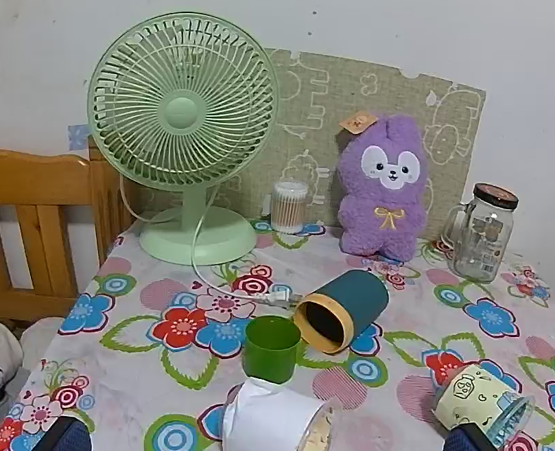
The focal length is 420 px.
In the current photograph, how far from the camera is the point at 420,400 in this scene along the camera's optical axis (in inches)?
14.63

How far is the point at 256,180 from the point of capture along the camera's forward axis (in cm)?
70.6

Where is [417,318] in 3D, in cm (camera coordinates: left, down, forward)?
(-17.8, 11.3, 50.4)

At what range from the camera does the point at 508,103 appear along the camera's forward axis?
640 mm

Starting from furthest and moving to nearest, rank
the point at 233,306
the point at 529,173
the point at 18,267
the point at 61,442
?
the point at 18,267 > the point at 529,173 > the point at 233,306 > the point at 61,442

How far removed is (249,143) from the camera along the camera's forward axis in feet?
1.635

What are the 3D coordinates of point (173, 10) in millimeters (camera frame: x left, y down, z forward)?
(155, -342, 587)

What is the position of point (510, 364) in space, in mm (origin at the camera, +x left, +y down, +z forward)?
(-282, 155, 432)

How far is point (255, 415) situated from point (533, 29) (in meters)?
0.740

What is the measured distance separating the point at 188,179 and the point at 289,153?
23.0 centimetres

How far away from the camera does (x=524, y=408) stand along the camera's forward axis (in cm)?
30.3

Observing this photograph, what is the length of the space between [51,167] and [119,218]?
0.152m

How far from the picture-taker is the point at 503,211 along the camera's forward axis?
56.3 cm

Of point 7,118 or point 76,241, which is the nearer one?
point 7,118

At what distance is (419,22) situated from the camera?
59.5cm

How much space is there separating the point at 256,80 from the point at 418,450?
0.411 m

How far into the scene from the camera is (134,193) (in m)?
0.686

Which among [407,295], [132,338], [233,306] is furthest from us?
[407,295]

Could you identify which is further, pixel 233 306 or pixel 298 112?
pixel 298 112

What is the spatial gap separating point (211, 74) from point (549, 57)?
593 millimetres

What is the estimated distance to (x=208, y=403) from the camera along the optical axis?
0.347 meters

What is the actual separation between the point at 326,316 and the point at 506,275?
0.380 meters
